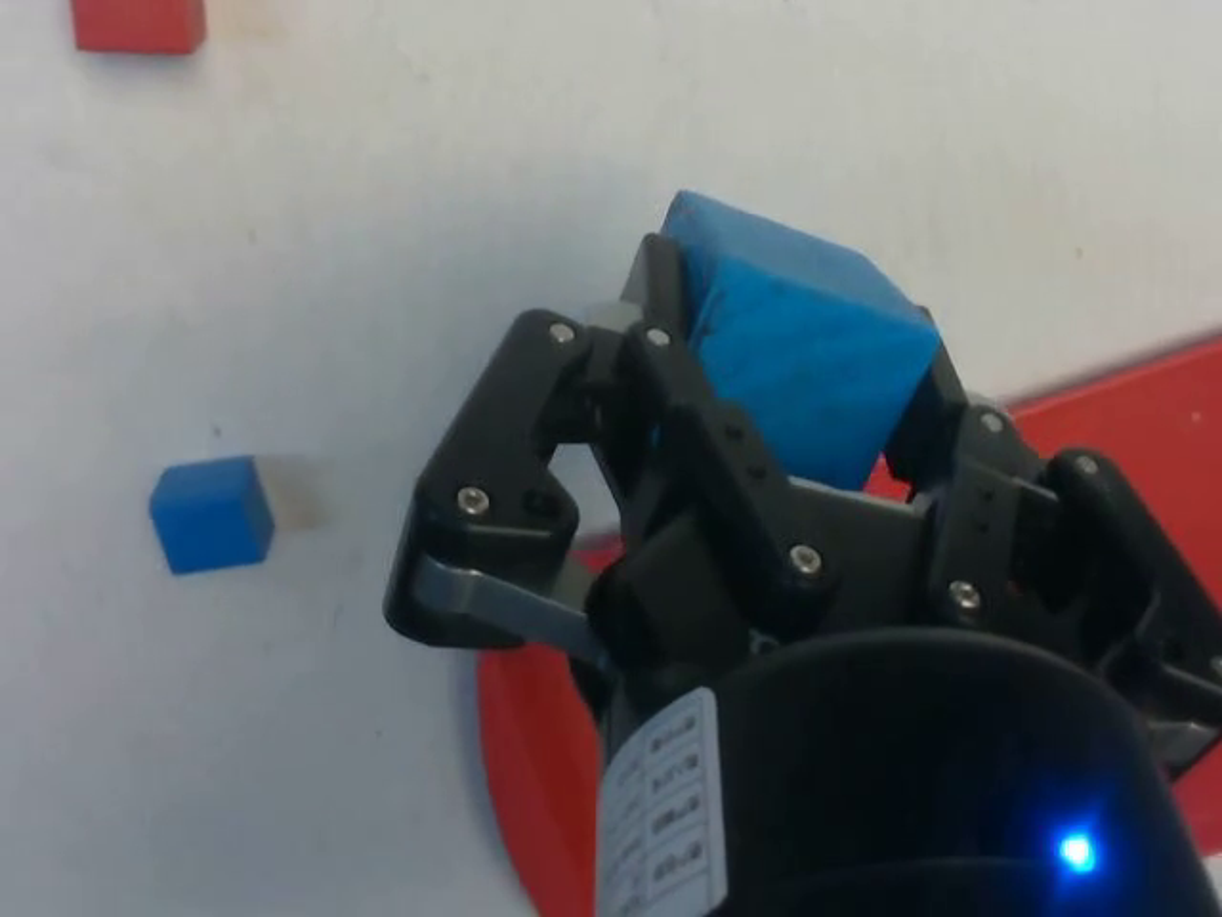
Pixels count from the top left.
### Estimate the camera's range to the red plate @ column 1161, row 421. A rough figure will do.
0.44 m

